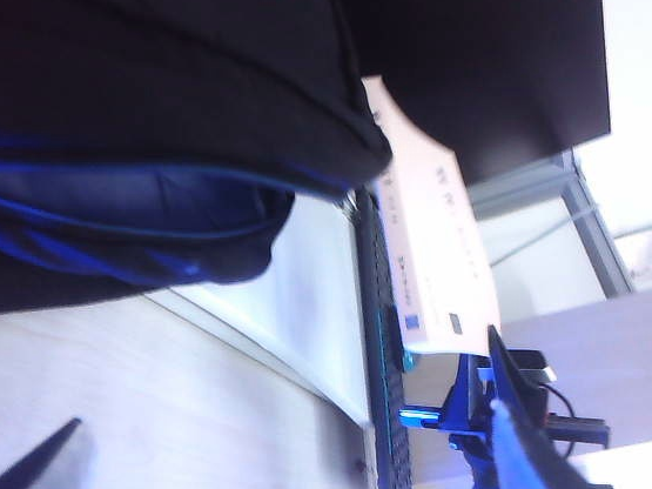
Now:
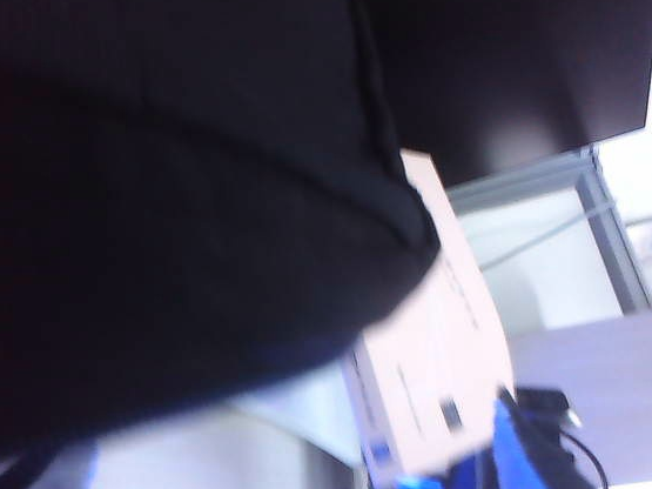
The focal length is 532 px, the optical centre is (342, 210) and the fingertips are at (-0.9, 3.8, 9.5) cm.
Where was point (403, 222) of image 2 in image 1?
[365, 135]
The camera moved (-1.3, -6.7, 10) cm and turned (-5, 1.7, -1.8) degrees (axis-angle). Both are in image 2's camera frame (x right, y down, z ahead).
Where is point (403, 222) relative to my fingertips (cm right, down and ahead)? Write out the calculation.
Match in image 1: (365, 135)
Lens distortion: small
Without the rotation = (365, 135) rotated by (5, -1.7, 1.8) degrees = (353, 88)
Disparity in y = 88 - 222 = -134 px
Pixels from centre = 88 - 210 = -122 px
Depth = (focal length * move down - pixels from centre * move ahead) / disparity = (532 * (-6.7) - (-122) * 10) / (-134) = (-3564.4 - (-1220)) / (-134) = -2344.4 / (-134) = 17.5 cm
Right of the camera = (x - centre x) * depth / focal length = (403 - 342) * 17.5 / 532 = 2.0 cm
Down from the camera = (y - centre y) * depth / focal length = (222 - 210) * 17.5 / 532 = 0.4 cm
Offset = (right, down, depth) - fingertips = (2.0, 0.4, 17.5) - (-0.9, 3.8, 9.5) = (2.9, -3.4, 8.0) cm
Between the fingers? no
